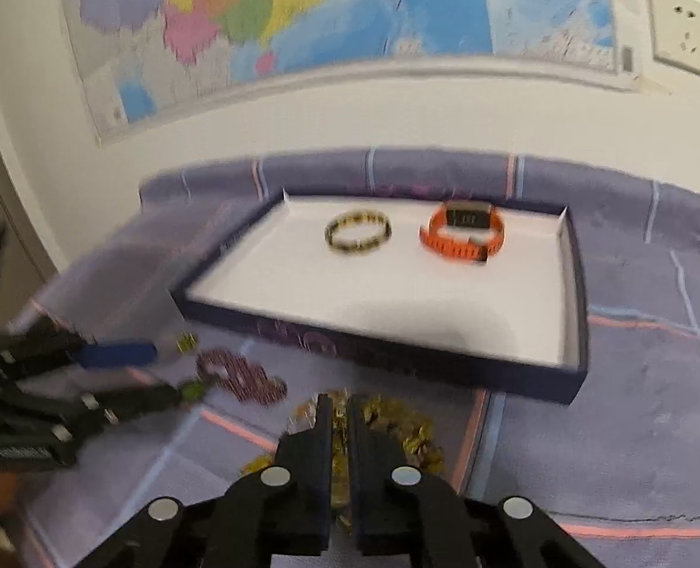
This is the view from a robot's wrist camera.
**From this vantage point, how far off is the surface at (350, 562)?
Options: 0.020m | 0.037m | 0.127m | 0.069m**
0.127m

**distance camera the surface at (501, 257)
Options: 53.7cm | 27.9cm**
27.9cm

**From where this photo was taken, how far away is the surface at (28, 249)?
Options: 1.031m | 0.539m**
1.031m

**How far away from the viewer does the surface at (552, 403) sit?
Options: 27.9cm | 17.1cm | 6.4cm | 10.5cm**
17.1cm

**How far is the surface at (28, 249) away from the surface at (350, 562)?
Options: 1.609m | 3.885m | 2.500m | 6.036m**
1.609m

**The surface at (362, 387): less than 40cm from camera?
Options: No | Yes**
Yes

